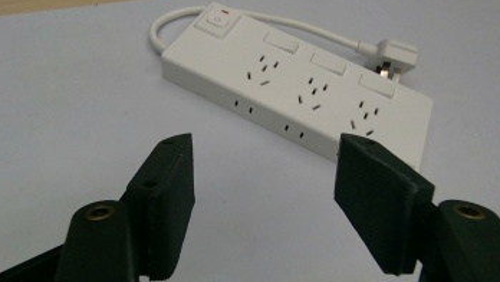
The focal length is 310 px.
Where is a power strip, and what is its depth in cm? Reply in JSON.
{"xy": [301, 91], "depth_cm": 24.6}
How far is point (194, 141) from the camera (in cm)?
24.0
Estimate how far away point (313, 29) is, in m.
0.287
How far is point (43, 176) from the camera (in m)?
0.211
